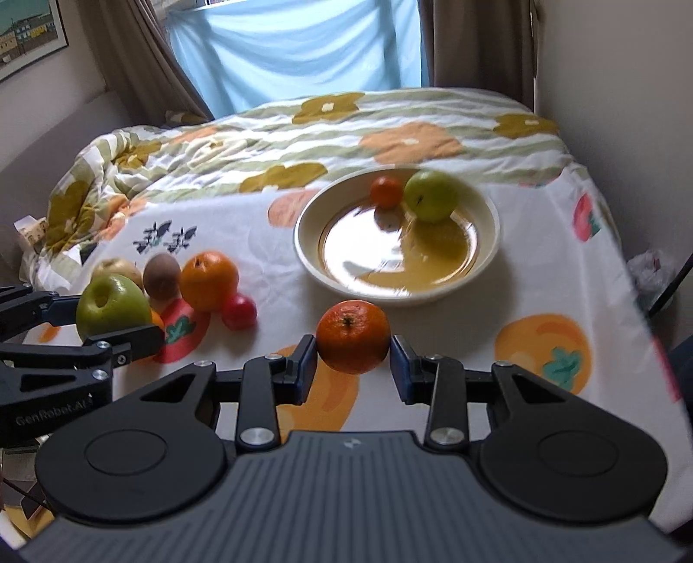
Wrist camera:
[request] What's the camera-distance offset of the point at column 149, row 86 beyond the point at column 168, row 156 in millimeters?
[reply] 280 millimetres
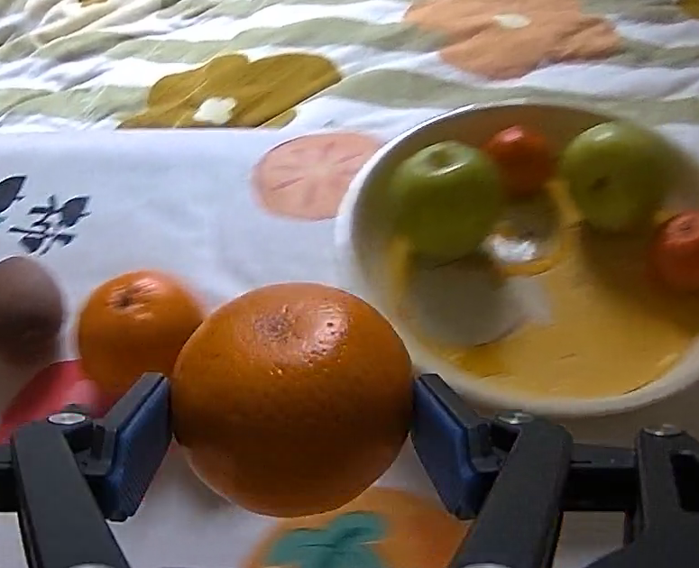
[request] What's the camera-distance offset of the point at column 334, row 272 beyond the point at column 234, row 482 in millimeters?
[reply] 213 millimetres
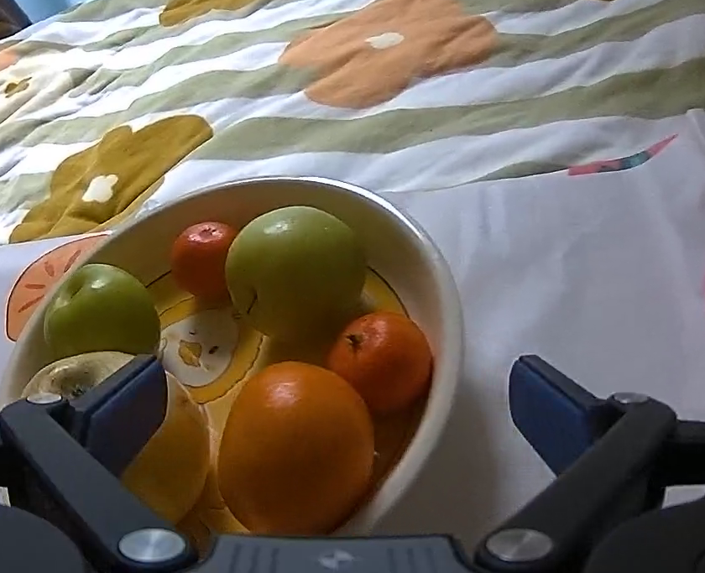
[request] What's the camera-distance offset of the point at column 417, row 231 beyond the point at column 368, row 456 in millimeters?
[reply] 63 millimetres
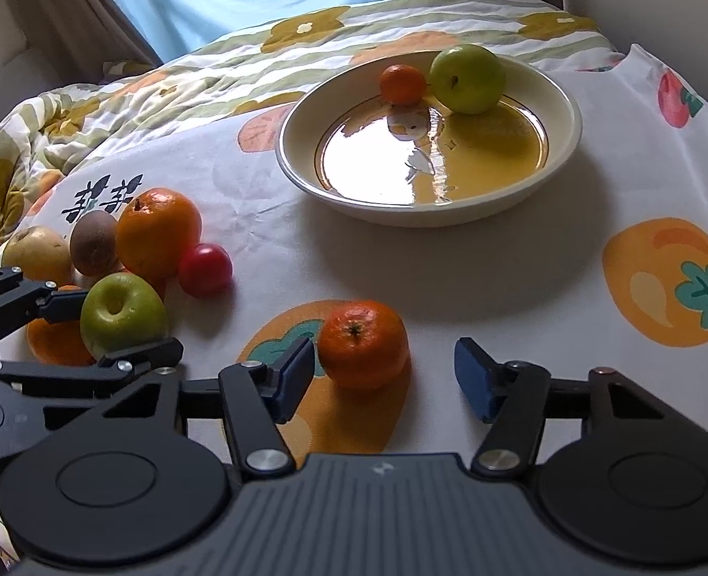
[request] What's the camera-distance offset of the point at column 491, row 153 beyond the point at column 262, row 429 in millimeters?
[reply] 160 millimetres
